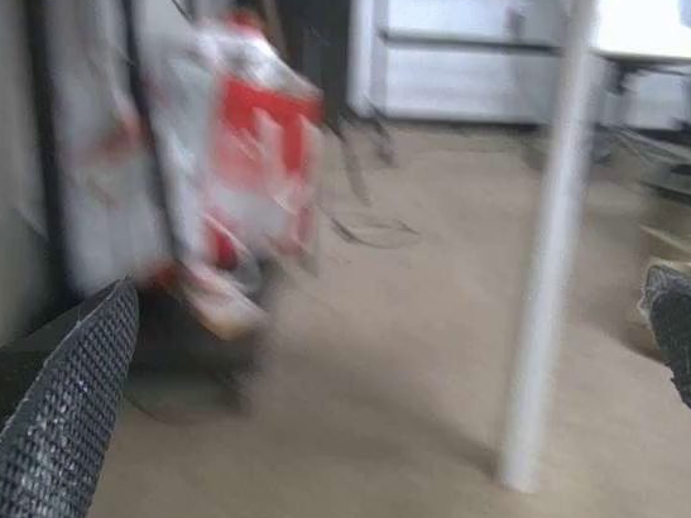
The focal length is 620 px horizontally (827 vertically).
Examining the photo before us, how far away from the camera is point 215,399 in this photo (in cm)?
103.4

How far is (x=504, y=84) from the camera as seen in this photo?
2.777 metres

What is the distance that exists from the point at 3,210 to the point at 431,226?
114.6 cm

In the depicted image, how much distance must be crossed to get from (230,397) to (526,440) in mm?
486

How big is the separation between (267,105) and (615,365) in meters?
0.790

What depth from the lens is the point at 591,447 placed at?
1023 mm

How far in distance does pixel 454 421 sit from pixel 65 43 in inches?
30.76

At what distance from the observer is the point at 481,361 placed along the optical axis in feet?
3.954

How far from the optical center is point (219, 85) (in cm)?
109.1

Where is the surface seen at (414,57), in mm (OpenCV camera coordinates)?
(305, -667, 2746)

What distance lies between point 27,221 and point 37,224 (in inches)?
0.63

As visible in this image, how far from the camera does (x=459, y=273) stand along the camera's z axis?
1538 millimetres

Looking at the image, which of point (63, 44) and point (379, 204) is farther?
point (379, 204)

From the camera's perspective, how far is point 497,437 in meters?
1.018

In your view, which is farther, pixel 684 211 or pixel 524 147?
pixel 524 147

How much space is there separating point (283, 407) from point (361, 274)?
0.488 m

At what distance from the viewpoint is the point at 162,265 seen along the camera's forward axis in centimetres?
100.0

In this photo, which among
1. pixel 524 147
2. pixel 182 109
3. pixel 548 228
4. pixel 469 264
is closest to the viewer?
pixel 548 228

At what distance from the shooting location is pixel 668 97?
273.9 centimetres

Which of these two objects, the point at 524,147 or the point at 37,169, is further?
the point at 524,147

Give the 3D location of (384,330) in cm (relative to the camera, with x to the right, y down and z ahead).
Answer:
(8.0, 11.2, 127.5)

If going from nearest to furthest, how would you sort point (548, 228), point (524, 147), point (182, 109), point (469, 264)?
point (548, 228) < point (182, 109) < point (469, 264) < point (524, 147)

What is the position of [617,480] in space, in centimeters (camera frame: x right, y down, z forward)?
(42.7, 26.3, 96.3)
